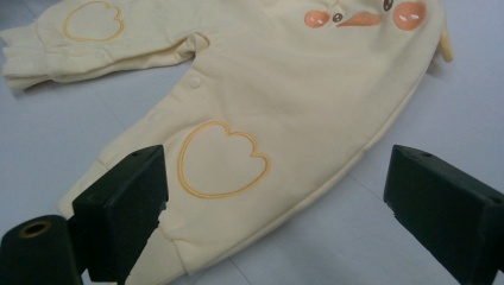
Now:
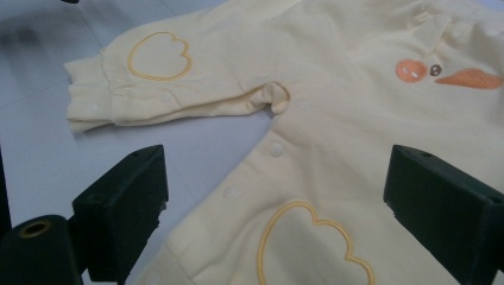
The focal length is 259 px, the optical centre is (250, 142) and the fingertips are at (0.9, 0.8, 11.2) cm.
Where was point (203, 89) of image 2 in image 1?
[135, 44]
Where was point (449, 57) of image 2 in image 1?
[348, 6]
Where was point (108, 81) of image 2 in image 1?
[43, 42]
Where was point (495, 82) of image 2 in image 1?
[377, 19]
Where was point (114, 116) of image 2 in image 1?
[50, 71]
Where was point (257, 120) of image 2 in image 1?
[184, 67]
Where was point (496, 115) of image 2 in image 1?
[377, 44]
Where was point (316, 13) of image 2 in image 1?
out of view
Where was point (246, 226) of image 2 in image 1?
[168, 139]
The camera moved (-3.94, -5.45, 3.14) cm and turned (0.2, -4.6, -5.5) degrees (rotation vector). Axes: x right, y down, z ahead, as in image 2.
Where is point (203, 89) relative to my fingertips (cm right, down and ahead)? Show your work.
Match in image 1: (135, 44)
Lens distortion: small
With the camera's turn undone = (135, 44) rotated by (-0.2, 4.6, 5.5) degrees = (169, 39)
Disparity in y = 39 - 89 = -50 px
Pixels from centre = 39 - 142 = -103 px
Depth = (focal length * move down - pixels from centre * move ahead) / disparity = (259 * (-5.45) - (-103) * 3.14) / (-50) = (-1411.55 - (-323.42)) / (-50) = -1088.13 / (-50) = 21.8 cm
Right of the camera = (x - centre x) * depth / focal length = (203 - 250) * 21.8 / 259 = -4.0 cm
Down from the camera = (y - centre y) * depth / focal length = (89 - 142) * 21.8 / 259 = -4.5 cm
Offset = (right, down, depth) - fingertips = (-4.0, -4.5, 21.8) - (0.9, 0.8, 11.2) = (-4.9, -5.3, 10.6) cm
If I closed now, would that point be between the fingertips? no
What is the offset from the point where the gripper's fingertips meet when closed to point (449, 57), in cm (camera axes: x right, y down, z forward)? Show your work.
Match in image 1: (348, 6)
Lens distortion: small
With the camera's turn undone = (348, 6) rotated by (-0.2, 4.6, 5.5) degrees = (386, 14)
Disparity in x = 386 - 449 = -63 px
Pixels from centre = 386 - 250 = 136 px
Depth = (focal length * move right - pixels from centre * move ahead) / disparity = (259 * (-3.94) - 136 * 3.14) / (-63) = (-1020.46 - 427.04) / (-63) = -1447.5 / (-63) = 23.0 cm
Right of the camera ≈ 17.9 cm
Down from the camera ≈ -7.7 cm
Offset = (right, down, depth) - fingertips = (17.9, -7.7, 23.0) - (0.9, 0.8, 11.2) = (17.0, -8.5, 11.8) cm
If I closed now, would that point be between the fingertips? no
